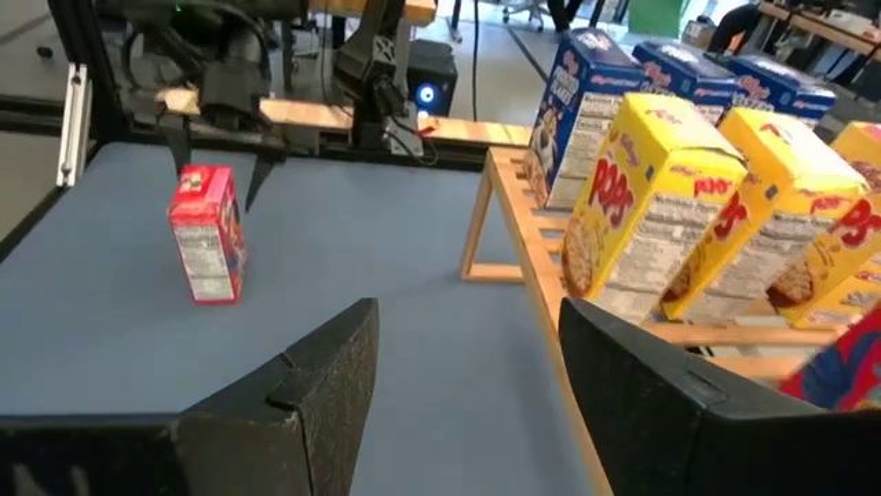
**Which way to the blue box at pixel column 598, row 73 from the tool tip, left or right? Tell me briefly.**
Right!

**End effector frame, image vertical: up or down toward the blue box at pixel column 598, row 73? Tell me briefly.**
Looks like up.

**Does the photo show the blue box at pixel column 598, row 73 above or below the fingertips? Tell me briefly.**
The blue box at pixel column 598, row 73 appears above the fingertips in the photo.

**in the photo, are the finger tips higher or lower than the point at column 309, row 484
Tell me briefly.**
In the photo, the finger tips appear higher than the point at column 309, row 484.

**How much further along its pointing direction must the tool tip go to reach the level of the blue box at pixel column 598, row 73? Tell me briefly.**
Approx. 0.223 m.

